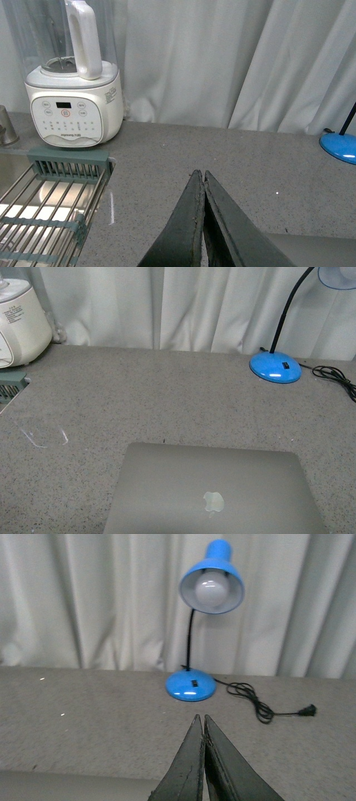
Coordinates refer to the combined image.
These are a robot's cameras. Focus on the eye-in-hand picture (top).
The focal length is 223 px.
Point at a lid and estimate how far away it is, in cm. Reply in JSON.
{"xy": [340, 147], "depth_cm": 61.9}
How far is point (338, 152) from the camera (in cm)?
60.3
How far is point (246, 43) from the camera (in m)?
0.566
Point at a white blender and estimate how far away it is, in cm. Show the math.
Position in the image: (75, 94)
Endpoints: (24, 76), (116, 64)
Span in pixels = √((116 - 24)² + (76 - 64)²) = 93 px
Actual span ≈ 21.0 cm
Depth = focal length × actual span / span in pixels = 223 × 21.0 / 93 = 50.4 cm
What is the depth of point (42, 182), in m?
0.557
